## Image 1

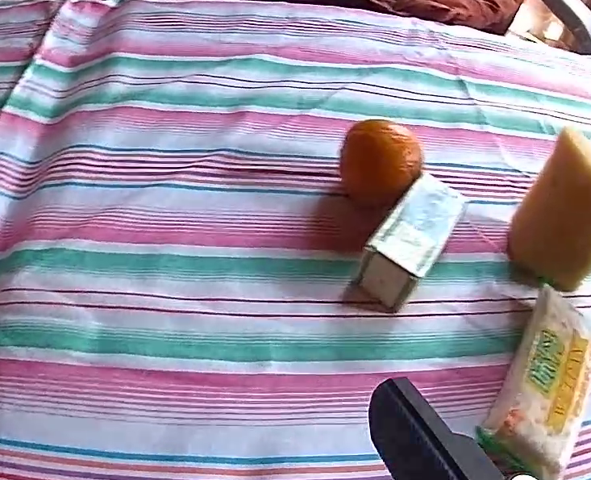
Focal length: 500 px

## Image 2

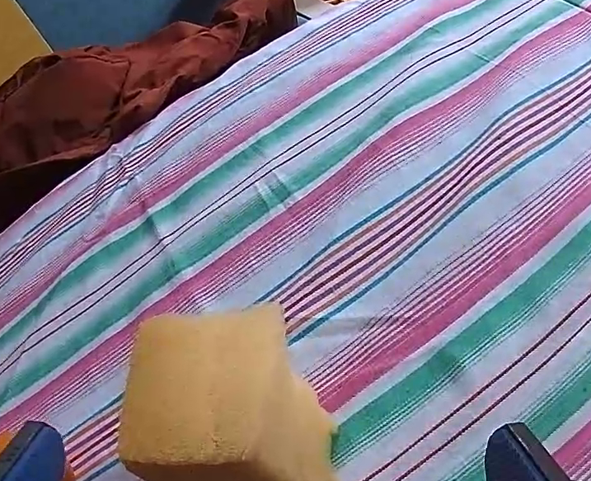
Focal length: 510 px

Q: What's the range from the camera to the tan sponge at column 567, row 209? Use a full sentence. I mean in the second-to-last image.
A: The range from the camera to the tan sponge at column 567, row 209 is 236 millimeters.
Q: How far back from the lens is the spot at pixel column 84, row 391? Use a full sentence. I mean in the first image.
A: The spot at pixel column 84, row 391 appears at a camera distance of 188 millimeters.
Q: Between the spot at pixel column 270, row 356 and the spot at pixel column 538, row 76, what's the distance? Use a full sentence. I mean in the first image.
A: The vector from the spot at pixel column 270, row 356 to the spot at pixel column 538, row 76 has a length of 384 millimeters.
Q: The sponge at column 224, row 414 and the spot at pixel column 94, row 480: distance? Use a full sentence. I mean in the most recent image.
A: Between the sponge at column 224, row 414 and the spot at pixel column 94, row 480, the distance is 130 millimeters.
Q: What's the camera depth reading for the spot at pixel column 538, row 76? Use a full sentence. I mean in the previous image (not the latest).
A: The spot at pixel column 538, row 76 sits 422 millimeters from the camera.
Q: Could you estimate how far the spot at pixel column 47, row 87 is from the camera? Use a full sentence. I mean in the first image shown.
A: Along the camera's viewing axis, the spot at pixel column 47, row 87 is 321 millimeters out.
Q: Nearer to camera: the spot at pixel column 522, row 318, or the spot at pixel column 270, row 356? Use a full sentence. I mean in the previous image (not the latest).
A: Of the spot at pixel column 522, row 318 and the spot at pixel column 270, row 356, nearest the camera position is the spot at pixel column 270, row 356.
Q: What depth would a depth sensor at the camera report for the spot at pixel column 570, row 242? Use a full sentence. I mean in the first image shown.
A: The camera sees the spot at pixel column 570, row 242 at a depth of 245 millimeters.
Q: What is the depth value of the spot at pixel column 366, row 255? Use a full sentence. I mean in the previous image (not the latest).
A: The distance from the camera to the spot at pixel column 366, row 255 comes out to 232 millimeters.
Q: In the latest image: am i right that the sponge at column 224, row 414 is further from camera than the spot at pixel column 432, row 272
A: No.
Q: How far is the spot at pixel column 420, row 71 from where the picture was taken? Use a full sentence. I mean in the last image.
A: From where the picture was taken, the spot at pixel column 420, row 71 is about 301 millimeters away.
